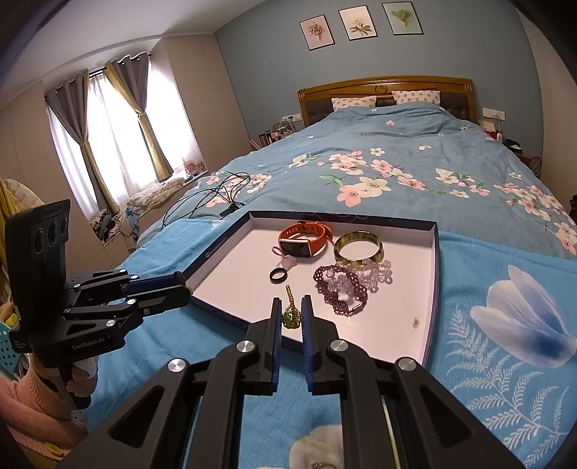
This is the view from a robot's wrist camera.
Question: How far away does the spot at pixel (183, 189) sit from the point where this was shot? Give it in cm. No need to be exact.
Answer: 214 cm

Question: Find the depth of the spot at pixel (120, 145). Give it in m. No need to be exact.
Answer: 1.69 m

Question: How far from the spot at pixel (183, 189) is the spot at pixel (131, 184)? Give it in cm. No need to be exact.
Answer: 66 cm

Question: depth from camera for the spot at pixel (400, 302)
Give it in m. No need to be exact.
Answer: 0.20 m

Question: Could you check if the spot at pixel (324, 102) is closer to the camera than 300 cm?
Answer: yes

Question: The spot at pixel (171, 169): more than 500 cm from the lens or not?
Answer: no

